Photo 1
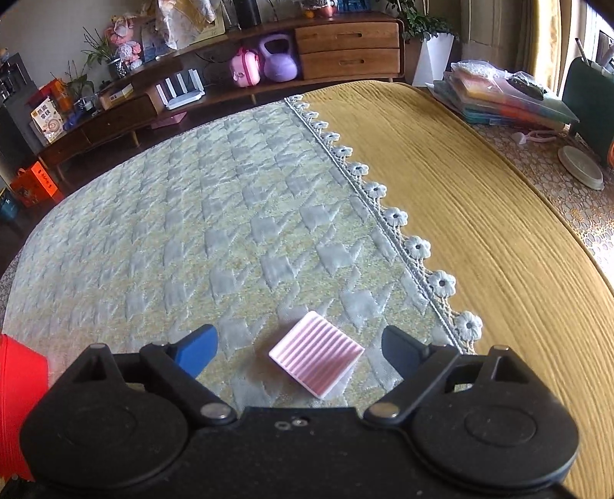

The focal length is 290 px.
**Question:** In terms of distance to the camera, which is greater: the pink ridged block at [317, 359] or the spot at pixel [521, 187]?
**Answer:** The spot at pixel [521, 187]

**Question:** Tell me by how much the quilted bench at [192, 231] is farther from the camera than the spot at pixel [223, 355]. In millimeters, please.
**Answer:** About 73 mm

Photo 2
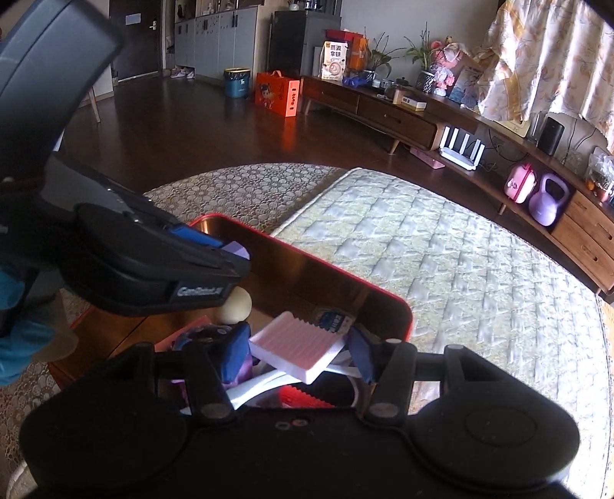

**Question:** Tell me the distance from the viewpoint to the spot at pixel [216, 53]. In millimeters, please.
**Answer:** About 2556 mm

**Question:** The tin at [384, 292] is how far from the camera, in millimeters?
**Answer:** About 186 mm

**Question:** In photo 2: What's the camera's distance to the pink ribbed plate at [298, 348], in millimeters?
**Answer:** About 136 mm

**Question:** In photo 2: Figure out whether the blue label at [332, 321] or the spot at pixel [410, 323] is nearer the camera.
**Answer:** The spot at pixel [410, 323]

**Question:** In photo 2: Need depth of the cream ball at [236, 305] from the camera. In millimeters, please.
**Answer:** About 207 mm

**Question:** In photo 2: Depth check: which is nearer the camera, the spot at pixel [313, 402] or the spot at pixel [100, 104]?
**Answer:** The spot at pixel [313, 402]

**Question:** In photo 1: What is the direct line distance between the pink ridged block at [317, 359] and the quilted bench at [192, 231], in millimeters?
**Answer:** About 167 mm

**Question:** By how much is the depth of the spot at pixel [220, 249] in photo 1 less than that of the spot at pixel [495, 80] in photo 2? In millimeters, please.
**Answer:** 814 mm

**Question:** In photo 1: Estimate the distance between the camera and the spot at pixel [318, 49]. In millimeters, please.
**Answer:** About 1079 mm

